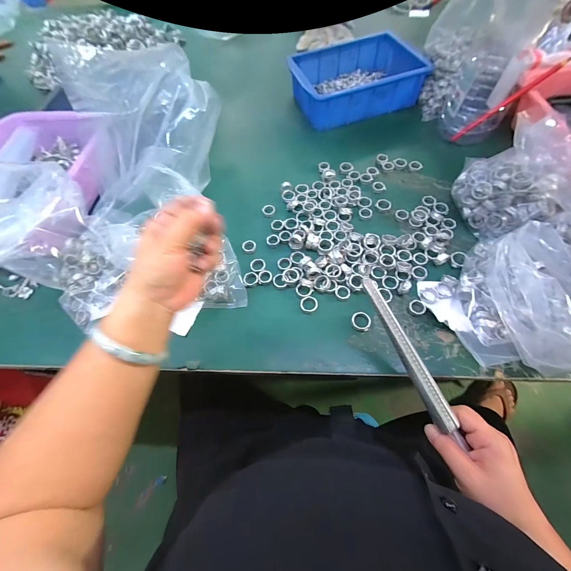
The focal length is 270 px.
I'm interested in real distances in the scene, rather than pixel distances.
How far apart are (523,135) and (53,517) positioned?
60.4cm

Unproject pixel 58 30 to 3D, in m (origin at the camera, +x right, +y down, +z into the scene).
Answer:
(-0.568, -0.637, 0.664)

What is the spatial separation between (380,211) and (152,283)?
1.176 feet

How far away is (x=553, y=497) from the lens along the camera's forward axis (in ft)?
2.872

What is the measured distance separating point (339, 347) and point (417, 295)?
13.2 cm

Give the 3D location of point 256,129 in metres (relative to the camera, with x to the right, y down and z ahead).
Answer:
(-0.058, -0.317, 0.538)

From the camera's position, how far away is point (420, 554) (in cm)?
15.7

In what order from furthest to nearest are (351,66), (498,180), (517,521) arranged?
1. (351,66)
2. (498,180)
3. (517,521)

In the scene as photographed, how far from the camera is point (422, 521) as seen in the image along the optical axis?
177mm

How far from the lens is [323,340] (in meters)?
0.340

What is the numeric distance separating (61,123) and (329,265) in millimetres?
584

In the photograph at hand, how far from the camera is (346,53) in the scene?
0.565m

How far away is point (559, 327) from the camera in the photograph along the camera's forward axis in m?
0.252

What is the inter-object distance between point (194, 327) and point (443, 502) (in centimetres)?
30.9

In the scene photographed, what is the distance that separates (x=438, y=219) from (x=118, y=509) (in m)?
1.161

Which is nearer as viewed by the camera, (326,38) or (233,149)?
(233,149)

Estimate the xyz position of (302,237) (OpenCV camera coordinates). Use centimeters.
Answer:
(2.5, -7.2, 40.0)

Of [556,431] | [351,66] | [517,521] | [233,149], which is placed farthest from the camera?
[556,431]

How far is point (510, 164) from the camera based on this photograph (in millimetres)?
368

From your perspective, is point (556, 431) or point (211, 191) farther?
point (556, 431)

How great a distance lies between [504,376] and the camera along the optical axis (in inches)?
12.24

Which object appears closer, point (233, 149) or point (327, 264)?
point (327, 264)

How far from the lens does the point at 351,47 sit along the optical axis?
21.93 inches
